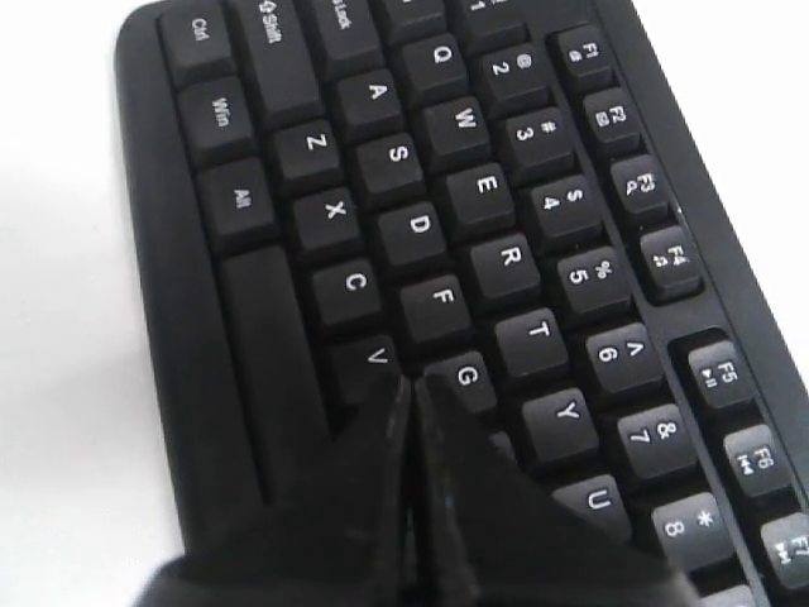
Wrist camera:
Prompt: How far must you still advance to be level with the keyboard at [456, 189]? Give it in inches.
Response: about 2.0 in

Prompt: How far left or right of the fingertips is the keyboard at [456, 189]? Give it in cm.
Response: right by 1.2 cm

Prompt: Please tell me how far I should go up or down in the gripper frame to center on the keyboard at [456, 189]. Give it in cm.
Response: up by 4.0 cm

